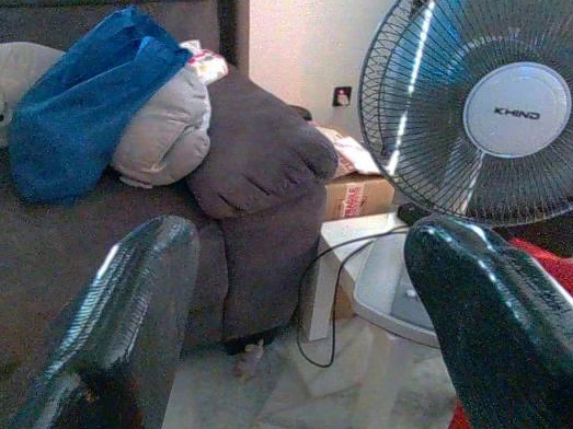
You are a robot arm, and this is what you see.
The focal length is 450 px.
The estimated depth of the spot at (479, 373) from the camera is 8 cm.
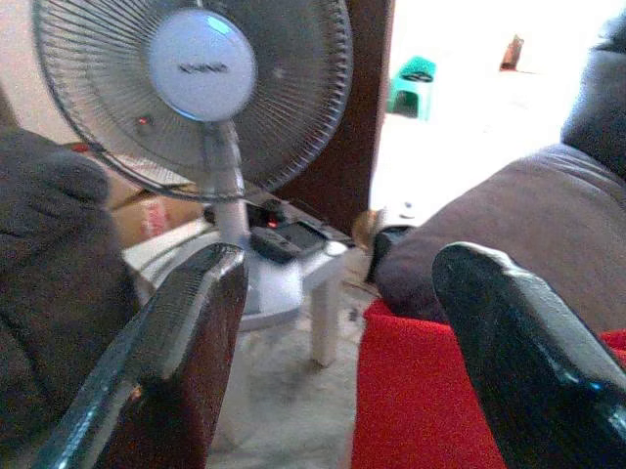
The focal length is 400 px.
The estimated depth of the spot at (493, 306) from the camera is 7 cm.
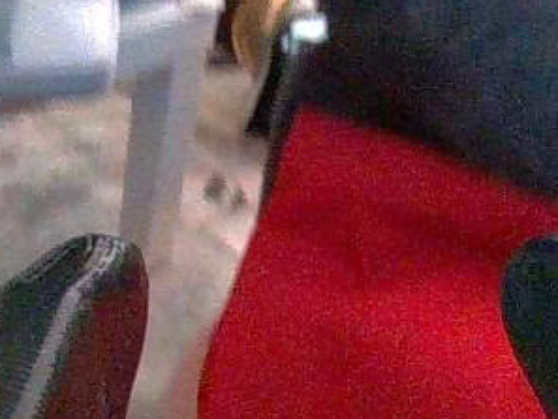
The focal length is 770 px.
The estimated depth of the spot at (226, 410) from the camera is 35 cm.
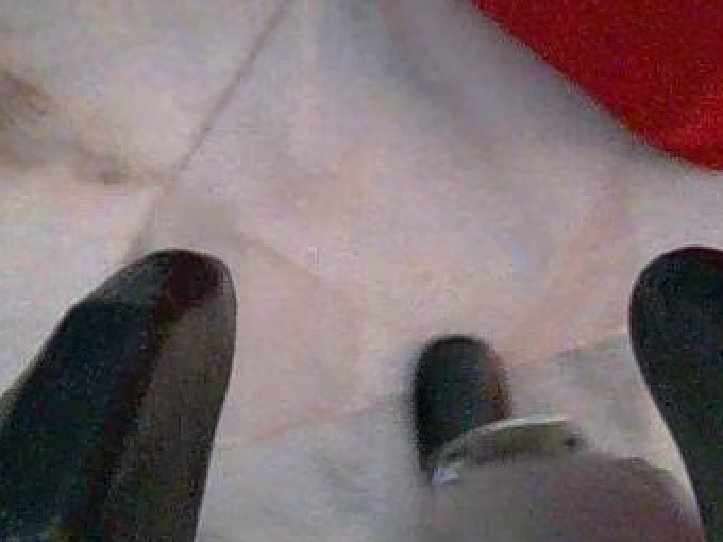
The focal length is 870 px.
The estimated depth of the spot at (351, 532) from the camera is 64 cm.
